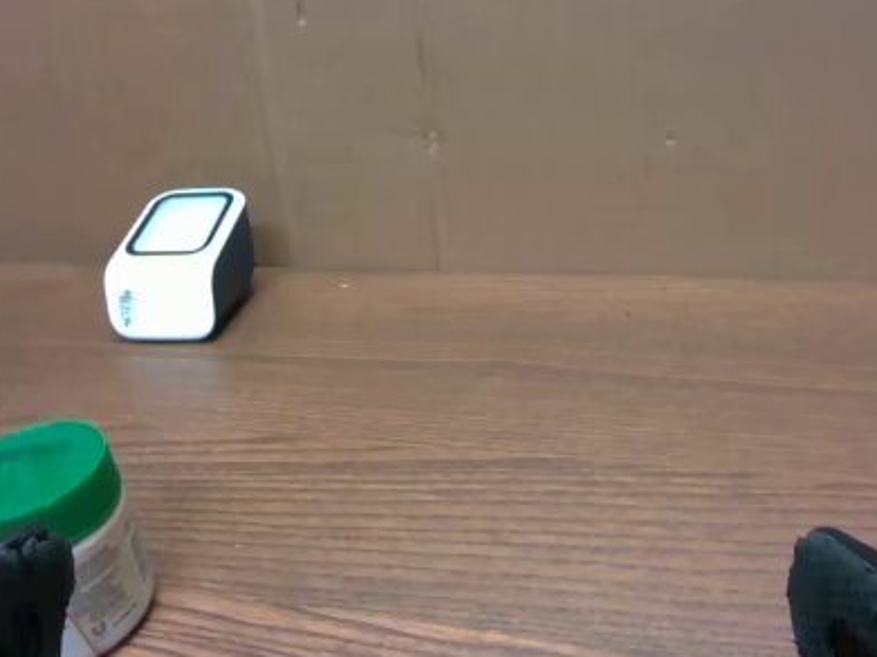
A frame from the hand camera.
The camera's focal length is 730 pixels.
(1) will need to grip the white barcode scanner, how wide is it
Give it in cm.
Solution: 11cm
